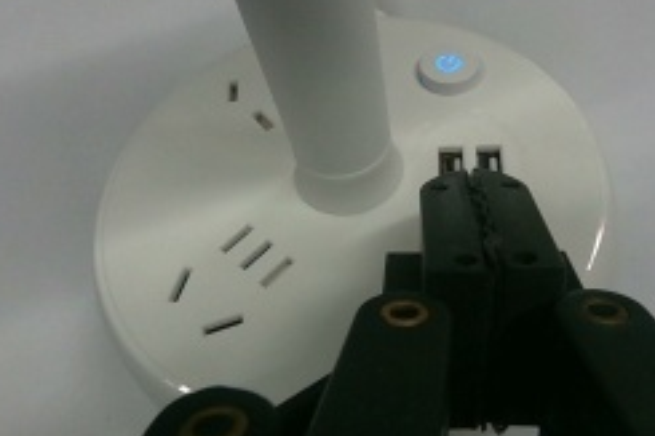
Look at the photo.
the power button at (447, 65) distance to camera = 146 millimeters
